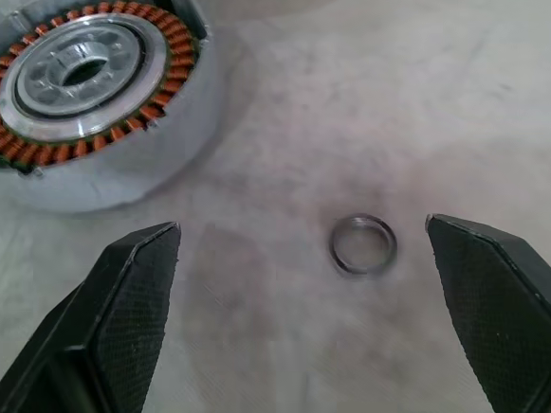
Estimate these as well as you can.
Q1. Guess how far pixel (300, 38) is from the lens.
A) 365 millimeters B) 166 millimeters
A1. B

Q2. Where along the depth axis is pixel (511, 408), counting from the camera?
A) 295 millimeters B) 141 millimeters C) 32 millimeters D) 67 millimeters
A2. D

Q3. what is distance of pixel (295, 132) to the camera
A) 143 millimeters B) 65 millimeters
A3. A

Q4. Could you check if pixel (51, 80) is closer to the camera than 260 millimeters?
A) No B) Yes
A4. B

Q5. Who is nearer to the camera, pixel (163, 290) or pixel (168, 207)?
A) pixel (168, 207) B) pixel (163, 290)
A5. B

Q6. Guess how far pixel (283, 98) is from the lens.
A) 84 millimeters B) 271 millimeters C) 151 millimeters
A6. C

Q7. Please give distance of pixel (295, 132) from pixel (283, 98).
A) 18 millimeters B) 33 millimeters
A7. A

